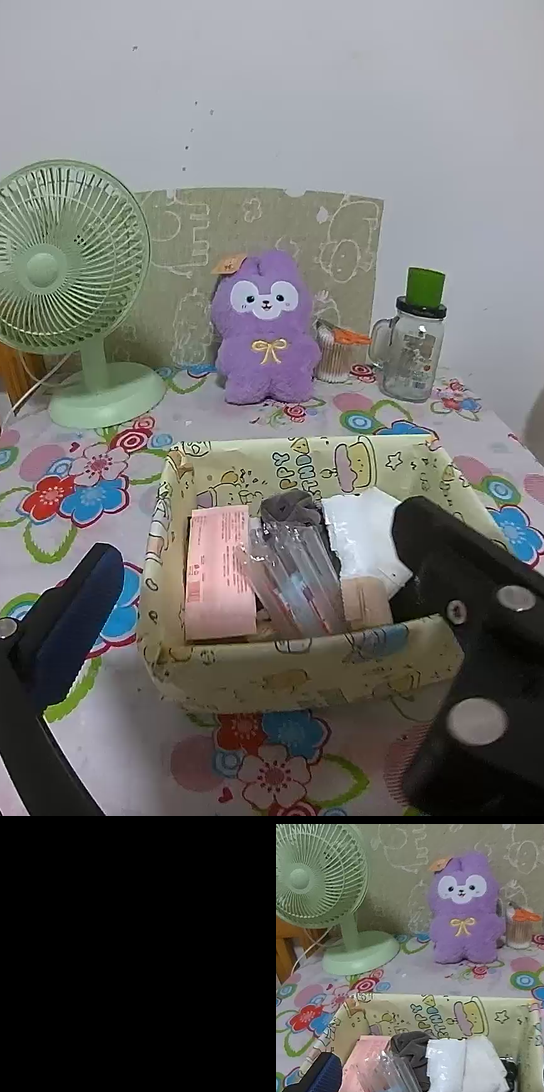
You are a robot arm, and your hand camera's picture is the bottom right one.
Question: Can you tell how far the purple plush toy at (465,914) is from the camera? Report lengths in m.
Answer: The camera is 0.487m from the purple plush toy at (465,914).

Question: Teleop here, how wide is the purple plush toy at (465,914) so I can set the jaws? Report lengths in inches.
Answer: Maybe 4.9in.

